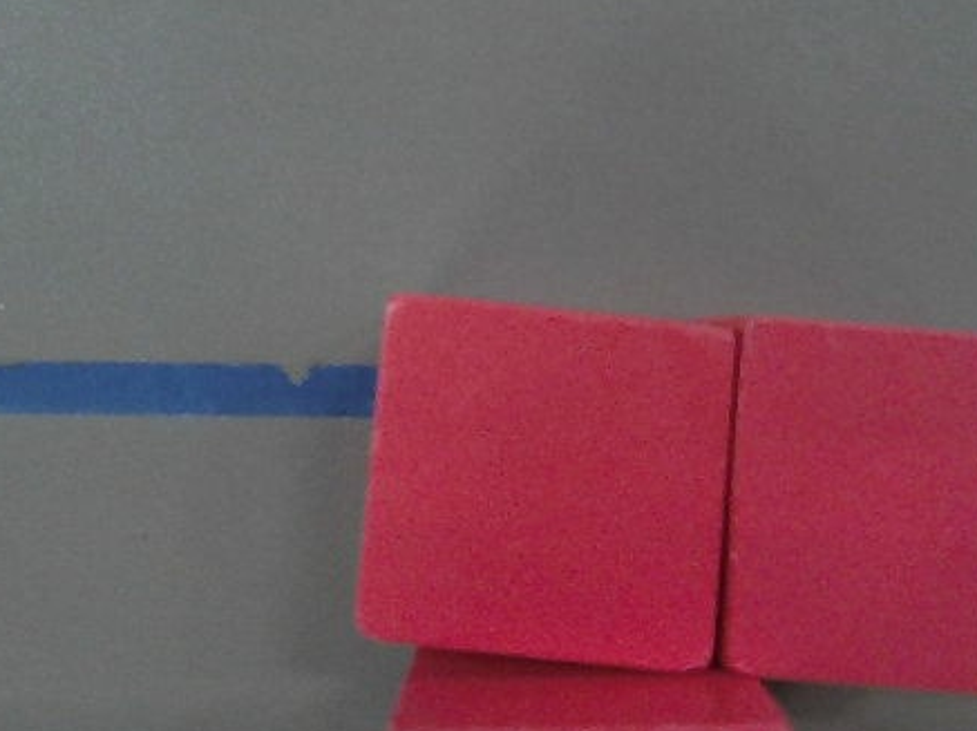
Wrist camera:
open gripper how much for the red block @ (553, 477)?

The span of the red block @ (553, 477) from edge to edge is 5.1 centimetres.

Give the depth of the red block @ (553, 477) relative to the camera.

From where the picture was taken, the red block @ (553, 477) is about 14.8 centimetres away.

